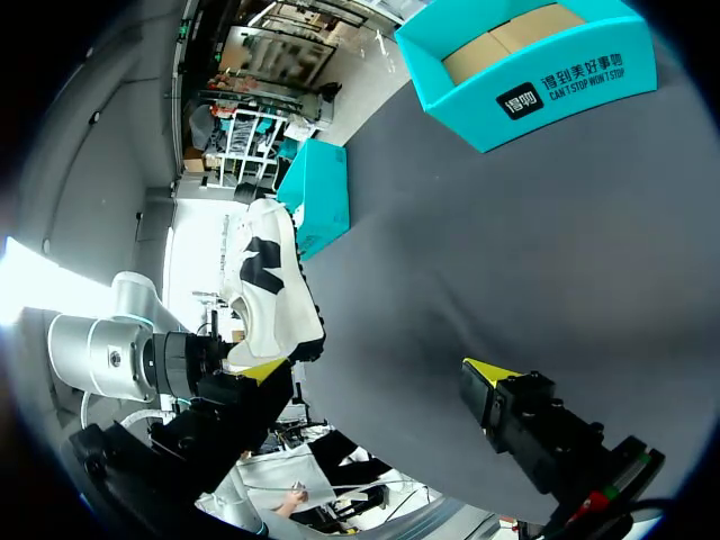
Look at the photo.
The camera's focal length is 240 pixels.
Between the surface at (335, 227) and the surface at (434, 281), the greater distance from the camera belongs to the surface at (335, 227).
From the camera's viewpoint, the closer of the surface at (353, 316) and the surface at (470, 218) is the surface at (470, 218).
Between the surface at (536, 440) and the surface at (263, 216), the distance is 37.5 centimeters.
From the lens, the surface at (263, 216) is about 31.9 centimeters away.
